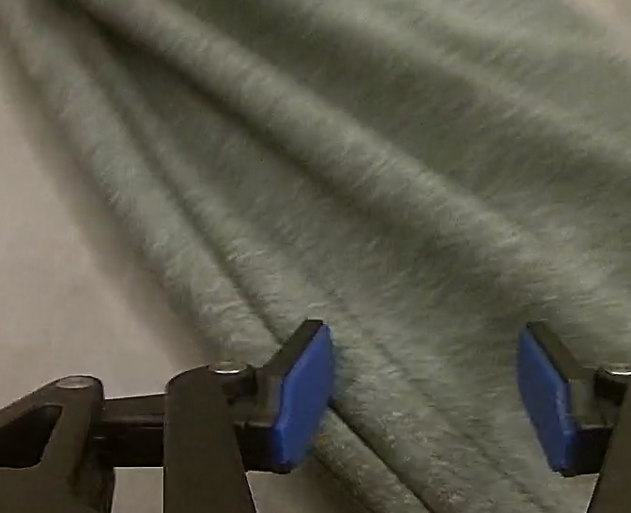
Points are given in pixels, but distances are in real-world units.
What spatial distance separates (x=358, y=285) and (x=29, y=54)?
0.480ft

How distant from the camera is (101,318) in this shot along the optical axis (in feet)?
0.572

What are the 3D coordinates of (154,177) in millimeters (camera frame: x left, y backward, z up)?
(47, -197, 22)

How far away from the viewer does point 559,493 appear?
135mm

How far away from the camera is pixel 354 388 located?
14.5 centimetres

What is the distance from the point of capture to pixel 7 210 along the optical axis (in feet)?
0.622

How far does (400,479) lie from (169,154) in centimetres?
11.4

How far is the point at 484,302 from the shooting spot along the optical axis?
0.506 feet

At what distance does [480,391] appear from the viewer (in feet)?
0.486

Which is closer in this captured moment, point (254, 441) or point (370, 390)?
point (254, 441)

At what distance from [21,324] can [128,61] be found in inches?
3.81

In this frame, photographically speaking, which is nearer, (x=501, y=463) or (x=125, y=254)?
(x=501, y=463)

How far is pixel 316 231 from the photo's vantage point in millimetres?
182

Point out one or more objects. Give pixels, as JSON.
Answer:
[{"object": "fuzzy grey-green garment", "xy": [414, 115]}]

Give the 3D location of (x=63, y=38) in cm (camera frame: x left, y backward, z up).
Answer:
(9.1, -22.8, 7.4)

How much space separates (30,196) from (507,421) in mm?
144

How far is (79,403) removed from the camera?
0.285 ft

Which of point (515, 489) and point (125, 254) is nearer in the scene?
point (515, 489)
